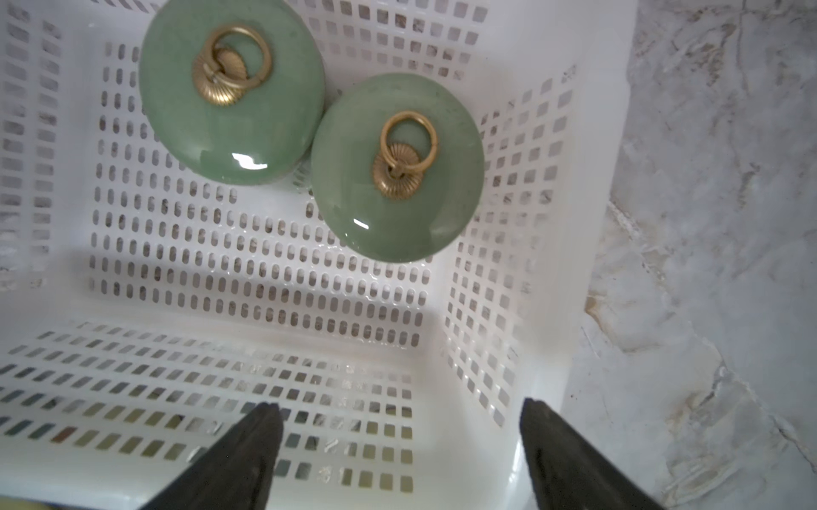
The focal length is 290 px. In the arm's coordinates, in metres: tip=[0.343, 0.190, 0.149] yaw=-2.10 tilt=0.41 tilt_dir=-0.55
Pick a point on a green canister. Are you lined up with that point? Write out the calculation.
Green canister: pixel (231, 64)
Going straight down, the gripper lands at: (402, 314)
Error right in the picture ≈ -0.070 m
Error up in the picture ≈ 0.119 m
Picture right, in the arm's axes = (cos(yaw), sin(yaw)) = (cos(-2.10), sin(-2.10)) = (-0.505, -0.863)
Picture up, in the arm's axes = (-sin(yaw), cos(yaw)) = (0.863, -0.505)
Move = error right × picture right + error up × picture up = -0.070 × (-0.505, -0.863) + 0.119 × (0.863, -0.505) = (0.138, 0.000) m
Goal = tip + move = (0.343, 0.190) + (0.138, 0.000) = (0.481, 0.190) m
Length of the move = √(0.138² + 0.000²) = 0.138 m
Lined up (within 0.02 m)? 0.138 ≥ 0.02, so no
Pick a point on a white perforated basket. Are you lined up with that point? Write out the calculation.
White perforated basket: pixel (188, 301)
Going straight down, the gripper lands at: (402, 314)
Error right in the picture ≈ -0.162 m
Error up in the picture ≈ 0.010 m
Picture right, in the arm's axes = (cos(yaw), sin(yaw)) = (cos(-2.10), sin(-2.10)) = (-0.505, -0.863)
Picture up, in the arm's axes = (-sin(yaw), cos(yaw)) = (0.863, -0.505)
Move = error right × picture right + error up × picture up = -0.162 × (-0.505, -0.863) + 0.010 × (0.863, -0.505) = (0.090, 0.135) m
Goal = tip + move = (0.343, 0.190) + (0.090, 0.135) = (0.433, 0.325) m
Length of the move = √(0.090² + 0.135²) = 0.162 m
Lined up (within 0.02 m)? 0.162 ≥ 0.02, so no
